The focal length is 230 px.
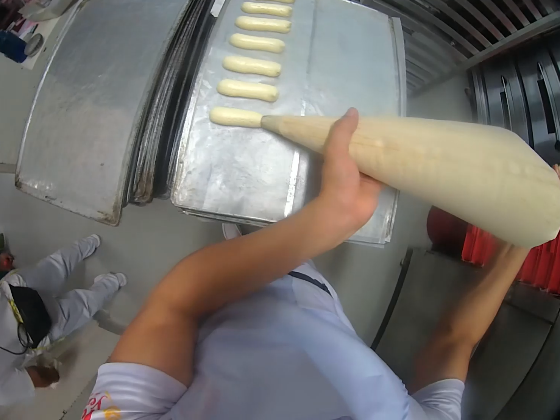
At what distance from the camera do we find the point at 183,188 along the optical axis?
30.4 centimetres

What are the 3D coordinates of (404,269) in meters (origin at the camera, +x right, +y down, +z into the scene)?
(0.882, 0.418, 1.437)

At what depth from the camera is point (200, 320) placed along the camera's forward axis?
273mm

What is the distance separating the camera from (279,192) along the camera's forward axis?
327 mm

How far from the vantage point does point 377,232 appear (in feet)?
1.100

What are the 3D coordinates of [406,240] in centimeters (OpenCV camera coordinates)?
(90.0, 21.5, 146.7)

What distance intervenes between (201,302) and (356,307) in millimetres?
1419

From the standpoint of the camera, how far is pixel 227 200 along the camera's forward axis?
324 mm

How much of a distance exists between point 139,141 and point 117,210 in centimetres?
10.0

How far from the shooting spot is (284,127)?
28.3 centimetres

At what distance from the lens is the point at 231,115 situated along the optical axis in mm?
301

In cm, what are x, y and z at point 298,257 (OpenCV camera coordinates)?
(2.1, 5.3, 25.9)

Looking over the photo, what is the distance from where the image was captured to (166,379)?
15.0 centimetres

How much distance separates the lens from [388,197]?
345 mm
